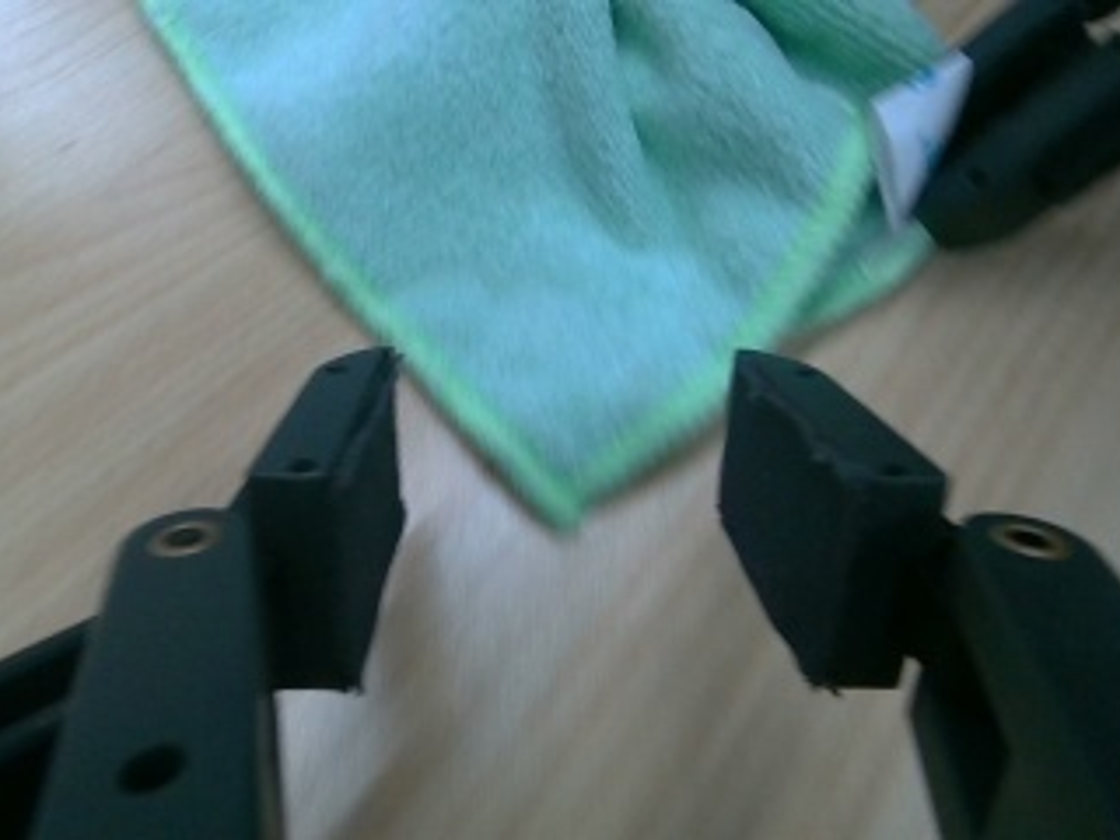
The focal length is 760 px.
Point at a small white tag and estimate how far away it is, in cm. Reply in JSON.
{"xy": [918, 110], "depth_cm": 14.4}
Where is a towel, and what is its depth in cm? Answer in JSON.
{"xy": [561, 176], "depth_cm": 15.7}
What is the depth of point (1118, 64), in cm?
12.6
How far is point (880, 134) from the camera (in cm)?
14.8
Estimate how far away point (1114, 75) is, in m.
0.126
